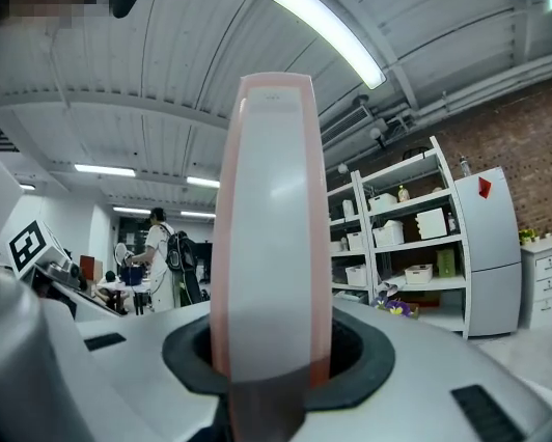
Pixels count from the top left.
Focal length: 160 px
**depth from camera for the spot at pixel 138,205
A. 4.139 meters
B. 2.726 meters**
A.

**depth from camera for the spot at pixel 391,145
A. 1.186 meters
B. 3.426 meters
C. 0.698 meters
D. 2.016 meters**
D.

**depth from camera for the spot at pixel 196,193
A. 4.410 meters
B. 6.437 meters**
A.

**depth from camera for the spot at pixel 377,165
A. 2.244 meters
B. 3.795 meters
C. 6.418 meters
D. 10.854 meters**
A.

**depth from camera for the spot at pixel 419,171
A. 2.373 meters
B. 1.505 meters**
B.

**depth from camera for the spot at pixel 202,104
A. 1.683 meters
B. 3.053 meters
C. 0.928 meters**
A.

